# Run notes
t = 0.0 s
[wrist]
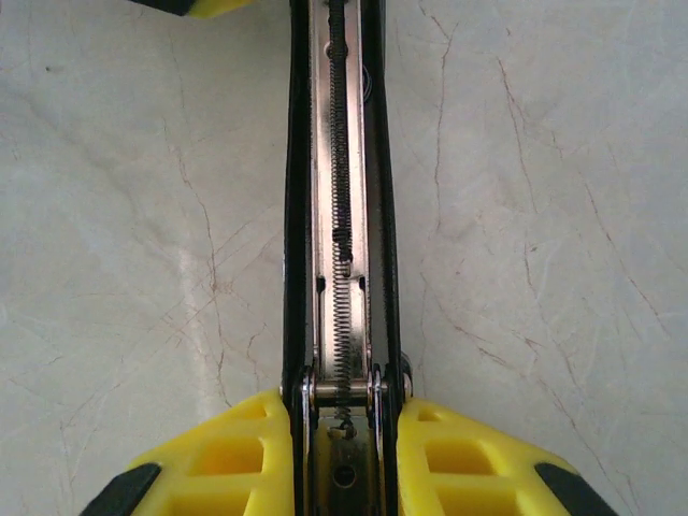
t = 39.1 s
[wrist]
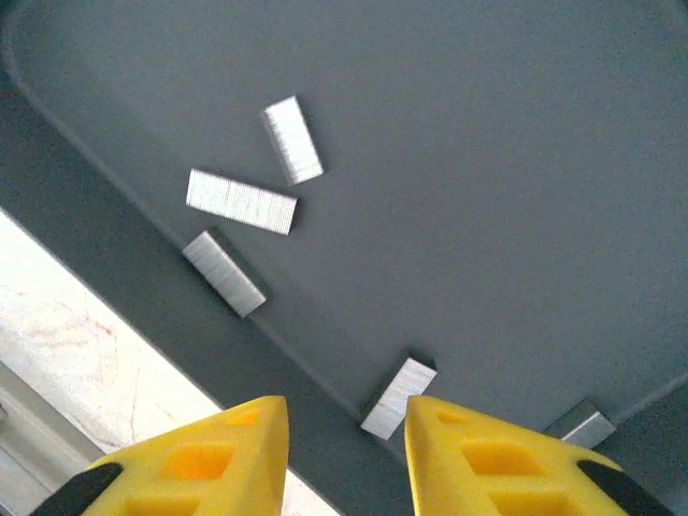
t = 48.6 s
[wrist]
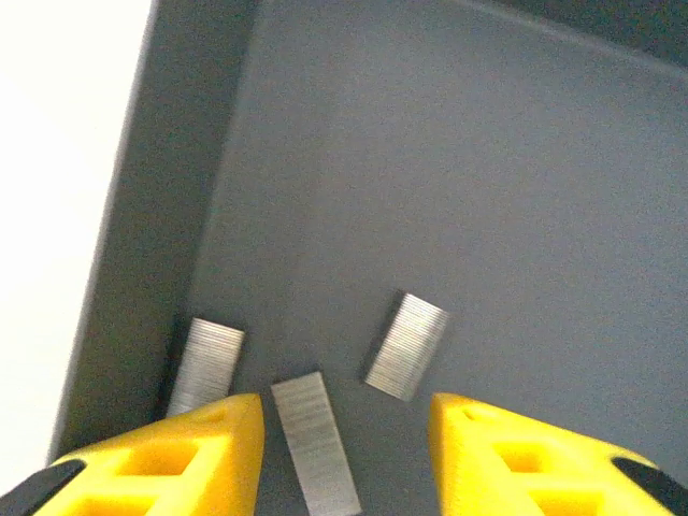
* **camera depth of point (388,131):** 4.2 inches
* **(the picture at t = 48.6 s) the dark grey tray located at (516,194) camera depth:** 4.4 inches
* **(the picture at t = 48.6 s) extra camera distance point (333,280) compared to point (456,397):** 0.8 inches
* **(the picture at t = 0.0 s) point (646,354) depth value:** 4.2 inches
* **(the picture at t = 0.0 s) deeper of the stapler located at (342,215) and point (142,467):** the stapler located at (342,215)
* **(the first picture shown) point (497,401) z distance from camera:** 4.3 inches
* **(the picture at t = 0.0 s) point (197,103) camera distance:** 5.3 inches
